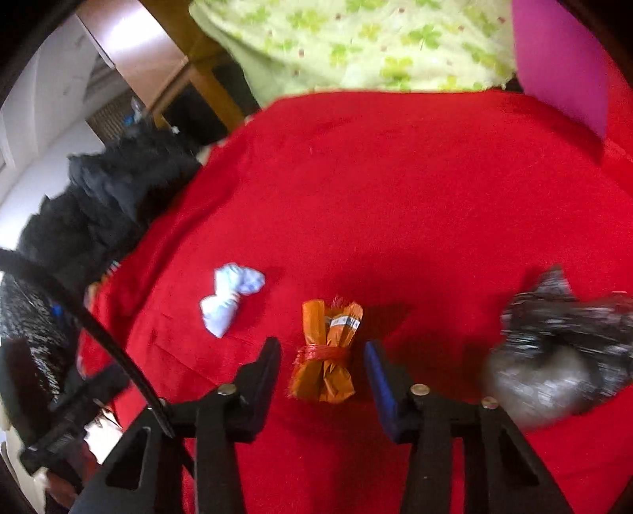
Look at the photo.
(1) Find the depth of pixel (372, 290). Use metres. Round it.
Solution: ~0.17 m
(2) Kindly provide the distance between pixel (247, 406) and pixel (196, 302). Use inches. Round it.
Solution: ~10 in
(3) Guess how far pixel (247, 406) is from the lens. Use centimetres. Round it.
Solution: ~7 cm
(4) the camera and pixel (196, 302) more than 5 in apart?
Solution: Yep
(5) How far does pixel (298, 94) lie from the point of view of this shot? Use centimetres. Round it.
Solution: ~46 cm
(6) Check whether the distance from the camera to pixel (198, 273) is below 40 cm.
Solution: Yep
